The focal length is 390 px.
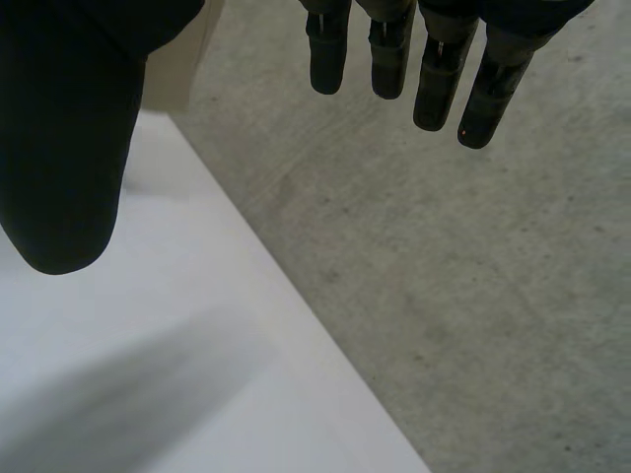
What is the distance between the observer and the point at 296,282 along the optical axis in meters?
0.731

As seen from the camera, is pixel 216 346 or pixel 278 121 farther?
pixel 278 121

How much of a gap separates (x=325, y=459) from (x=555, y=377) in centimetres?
38.0

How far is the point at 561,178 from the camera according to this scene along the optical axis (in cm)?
57.2

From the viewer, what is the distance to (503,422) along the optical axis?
0.622 m

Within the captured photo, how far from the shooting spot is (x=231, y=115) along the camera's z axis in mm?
760

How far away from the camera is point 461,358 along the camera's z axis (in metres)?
0.638

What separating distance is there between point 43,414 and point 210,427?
0.149 m

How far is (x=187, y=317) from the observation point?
0.456 metres

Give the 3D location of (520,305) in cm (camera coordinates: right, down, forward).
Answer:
(32.5, 11.3, 60.2)

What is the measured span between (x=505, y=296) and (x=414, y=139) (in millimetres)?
290

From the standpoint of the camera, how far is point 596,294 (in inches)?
22.26

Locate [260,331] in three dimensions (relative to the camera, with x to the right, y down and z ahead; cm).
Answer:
(-7.3, 14.0, 55.2)

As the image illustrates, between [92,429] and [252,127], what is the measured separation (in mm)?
574

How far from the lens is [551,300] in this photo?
23.09 inches

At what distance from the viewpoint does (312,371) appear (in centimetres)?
58.7

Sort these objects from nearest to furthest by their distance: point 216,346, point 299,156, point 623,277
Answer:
point 216,346 → point 623,277 → point 299,156

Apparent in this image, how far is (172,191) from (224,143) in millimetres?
192

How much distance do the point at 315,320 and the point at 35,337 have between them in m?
0.464

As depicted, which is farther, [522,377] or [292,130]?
[292,130]

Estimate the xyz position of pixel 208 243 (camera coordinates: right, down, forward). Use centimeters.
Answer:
(-16.0, 1.6, 60.1)

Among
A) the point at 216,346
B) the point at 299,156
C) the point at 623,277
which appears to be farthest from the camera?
the point at 299,156
